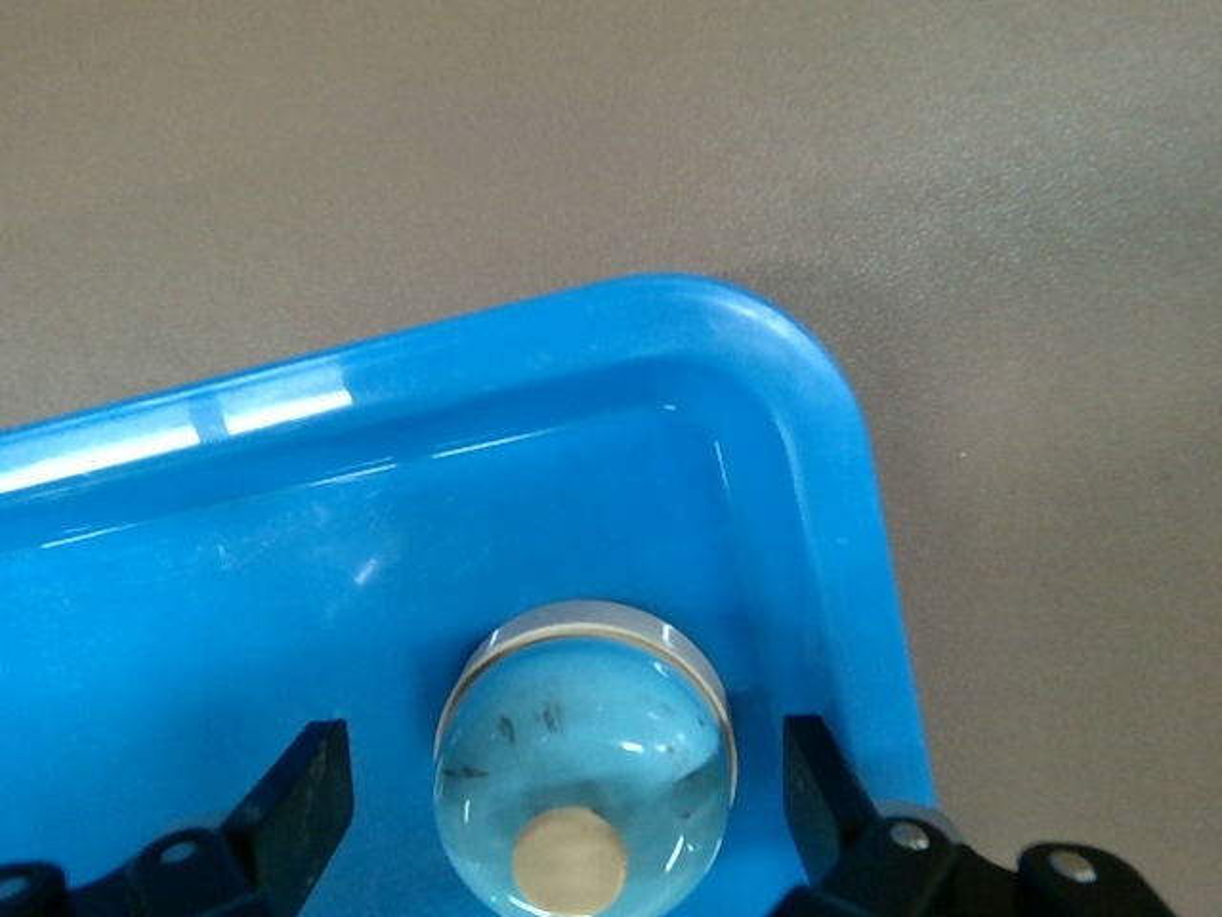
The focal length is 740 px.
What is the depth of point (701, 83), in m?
0.148
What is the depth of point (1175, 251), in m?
0.148
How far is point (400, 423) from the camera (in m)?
0.136
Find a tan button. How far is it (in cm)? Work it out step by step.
Location: (569, 862)
Edge pixels: (514, 861), (627, 861)
Span in the image = 627 − 514 = 113 px
Physical span ≈ 1.9 cm
Distance = focal length × physical span ÷ span in the image = 740 × 1.9 ÷ 113 = 12.4 cm
